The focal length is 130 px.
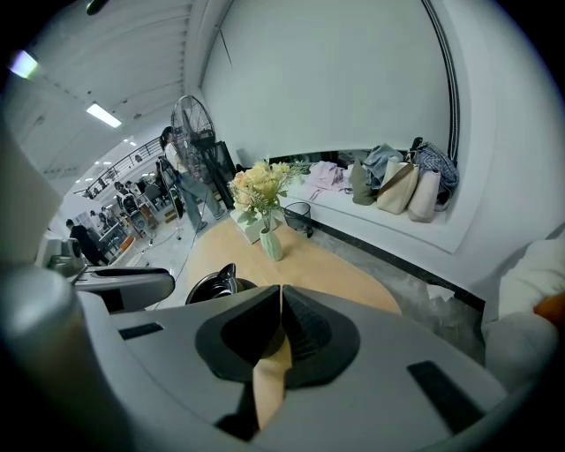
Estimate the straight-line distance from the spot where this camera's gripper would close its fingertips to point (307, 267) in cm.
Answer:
30.1

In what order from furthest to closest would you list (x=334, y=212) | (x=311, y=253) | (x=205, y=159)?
1. (x=205, y=159)
2. (x=334, y=212)
3. (x=311, y=253)

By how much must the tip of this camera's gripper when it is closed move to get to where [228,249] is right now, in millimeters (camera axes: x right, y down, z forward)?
(-247, 48, 455)

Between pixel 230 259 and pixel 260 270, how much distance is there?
15.6 cm

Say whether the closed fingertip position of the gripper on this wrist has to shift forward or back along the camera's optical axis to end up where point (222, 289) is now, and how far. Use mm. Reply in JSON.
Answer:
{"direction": "forward", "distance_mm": 85}

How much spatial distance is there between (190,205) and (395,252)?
223.3cm

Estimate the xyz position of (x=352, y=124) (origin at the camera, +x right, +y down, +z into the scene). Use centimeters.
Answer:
(40.3, -61.0, 63.3)

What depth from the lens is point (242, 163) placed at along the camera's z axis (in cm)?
217.0

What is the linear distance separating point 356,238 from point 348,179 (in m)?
0.41

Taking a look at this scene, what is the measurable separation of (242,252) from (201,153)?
40.19 inches

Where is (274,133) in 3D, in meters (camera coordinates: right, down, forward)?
(-0.111, -0.918, 1.156)

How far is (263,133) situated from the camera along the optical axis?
1.27m

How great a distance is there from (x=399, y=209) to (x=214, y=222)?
6.950 ft

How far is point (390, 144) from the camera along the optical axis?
1.798 ft

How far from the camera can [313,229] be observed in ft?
3.95

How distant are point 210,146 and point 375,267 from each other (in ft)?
5.16

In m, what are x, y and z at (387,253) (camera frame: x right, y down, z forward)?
(0.639, 0.169, 0.702)

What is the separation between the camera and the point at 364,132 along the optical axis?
2.022 ft

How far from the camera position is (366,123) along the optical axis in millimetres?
568

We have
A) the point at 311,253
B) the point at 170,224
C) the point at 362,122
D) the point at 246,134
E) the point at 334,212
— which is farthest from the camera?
the point at 170,224

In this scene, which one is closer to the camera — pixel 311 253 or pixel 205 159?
pixel 311 253

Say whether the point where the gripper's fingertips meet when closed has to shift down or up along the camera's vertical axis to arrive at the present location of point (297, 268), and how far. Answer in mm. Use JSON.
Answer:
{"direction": "down", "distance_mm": 77}

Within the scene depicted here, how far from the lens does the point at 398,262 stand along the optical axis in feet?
2.17

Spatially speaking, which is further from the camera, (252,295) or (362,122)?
(362,122)

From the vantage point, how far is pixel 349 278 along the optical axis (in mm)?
322

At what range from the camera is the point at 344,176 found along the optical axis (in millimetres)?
738

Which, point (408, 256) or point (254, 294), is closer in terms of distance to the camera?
point (254, 294)
